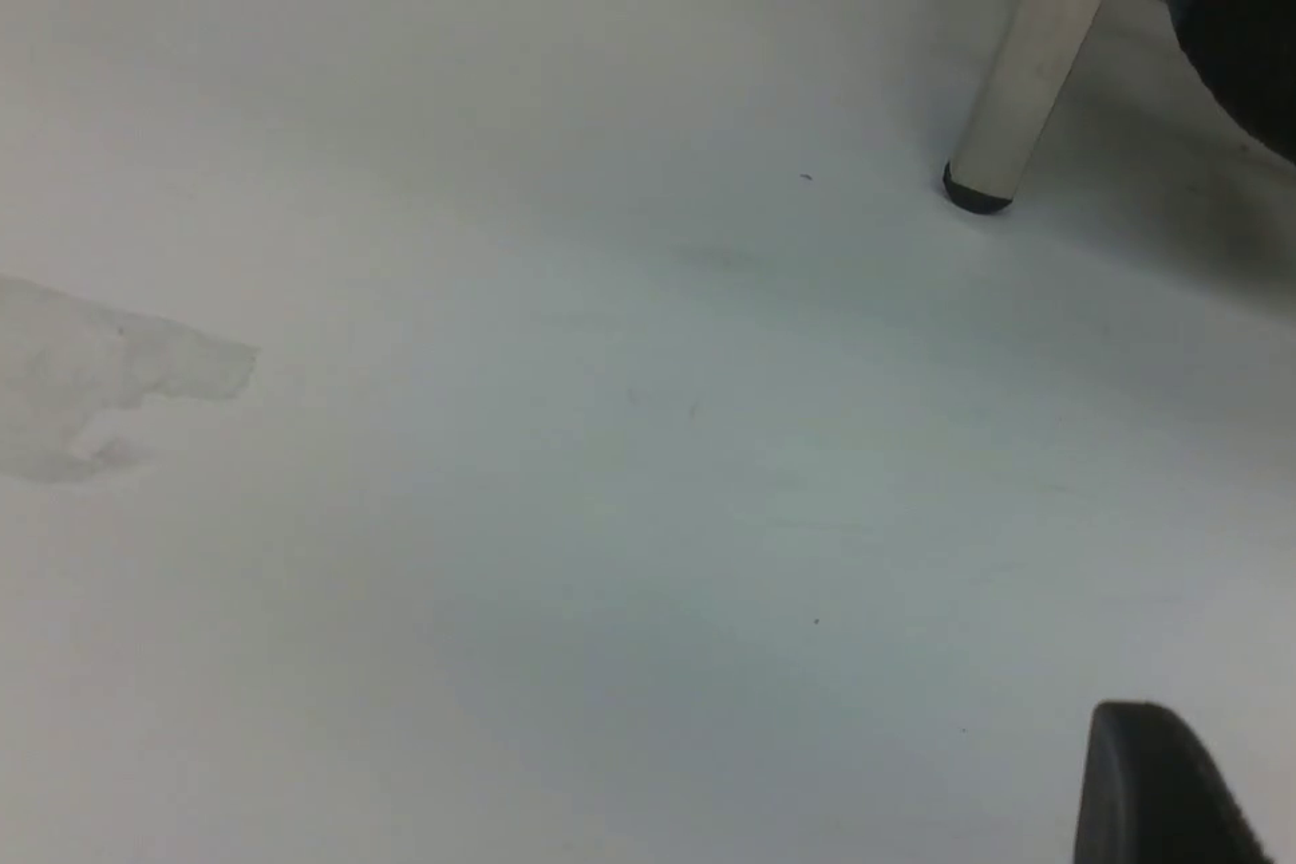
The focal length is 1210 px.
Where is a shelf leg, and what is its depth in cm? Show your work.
Pixel: (1012, 107)
Endpoints: (981, 82), (1050, 113)
Size in pixels = sqrt((1050 - 981)**2 + (113 - 82)**2) = 76 px
Real size ~ 2.0 cm
Depth = focal length * real size / size in pixels = 1210 * 2.0 / 76 = 31.8 cm
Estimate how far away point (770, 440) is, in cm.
26.9
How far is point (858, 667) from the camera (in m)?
0.236
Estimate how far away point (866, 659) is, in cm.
23.8
